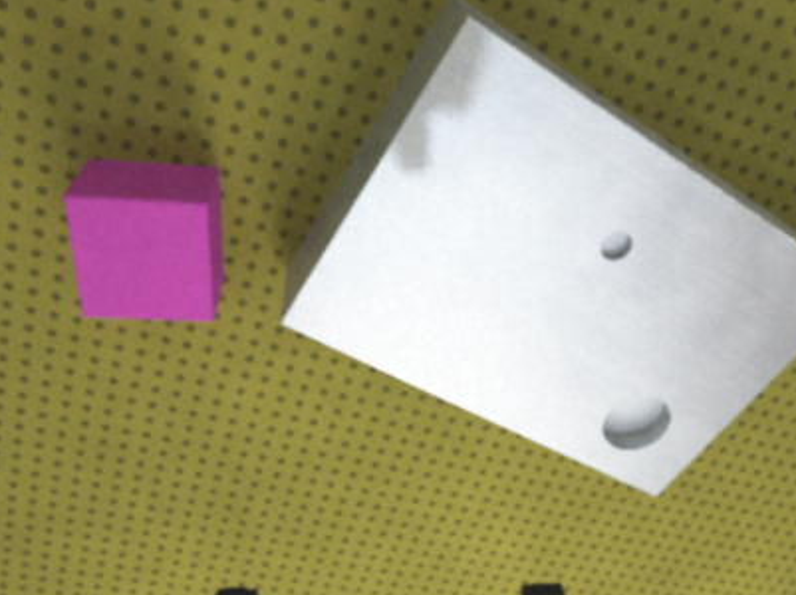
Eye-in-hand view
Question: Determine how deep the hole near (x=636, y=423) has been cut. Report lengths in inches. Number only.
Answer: 0.3

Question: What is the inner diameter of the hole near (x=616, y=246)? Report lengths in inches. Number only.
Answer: 0.4

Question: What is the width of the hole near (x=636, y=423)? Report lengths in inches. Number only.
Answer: 1.1

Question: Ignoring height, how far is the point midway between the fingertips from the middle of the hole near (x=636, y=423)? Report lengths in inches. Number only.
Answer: 4.5

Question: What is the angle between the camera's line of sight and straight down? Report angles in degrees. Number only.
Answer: 29

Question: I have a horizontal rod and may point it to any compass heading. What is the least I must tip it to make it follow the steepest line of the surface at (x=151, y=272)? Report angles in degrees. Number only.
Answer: 0

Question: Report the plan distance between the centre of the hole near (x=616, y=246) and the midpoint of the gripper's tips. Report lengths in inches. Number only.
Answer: 3.4

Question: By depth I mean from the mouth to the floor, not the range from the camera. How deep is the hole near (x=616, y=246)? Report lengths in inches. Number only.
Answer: 0.2

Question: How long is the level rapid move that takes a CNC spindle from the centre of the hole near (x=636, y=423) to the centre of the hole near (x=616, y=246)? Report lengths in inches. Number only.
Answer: 3.1

